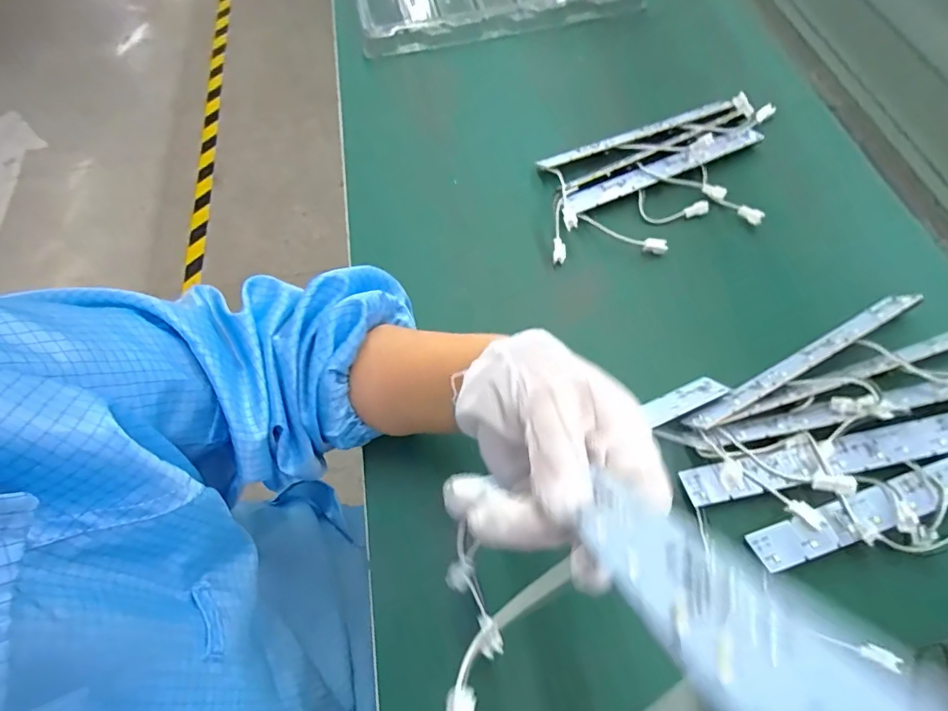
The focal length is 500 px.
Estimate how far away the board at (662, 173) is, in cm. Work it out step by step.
Edge pixels: (570, 207), (756, 129)
Physical span ≈ 17.7 cm
Apparent span = sqrt((756 - 570)^2 + (207 - 129)^2) = 202 px
Depth = focal length * physical span / apparent span = 500 * 17.7 / 202 = 43.8 cm
